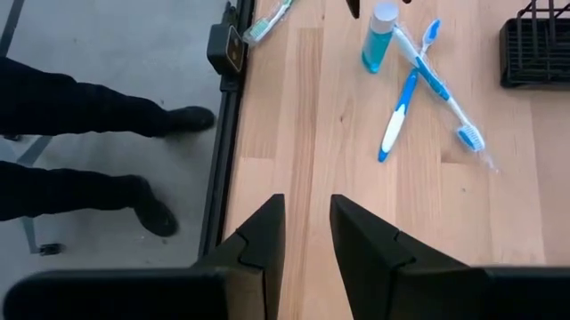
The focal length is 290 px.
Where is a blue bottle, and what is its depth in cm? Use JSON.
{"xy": [385, 16], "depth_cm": 26.7}
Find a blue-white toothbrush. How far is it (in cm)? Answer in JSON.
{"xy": [430, 35], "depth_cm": 34.3}
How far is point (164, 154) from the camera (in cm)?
130.1
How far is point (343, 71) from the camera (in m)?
0.358
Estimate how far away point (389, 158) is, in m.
0.325
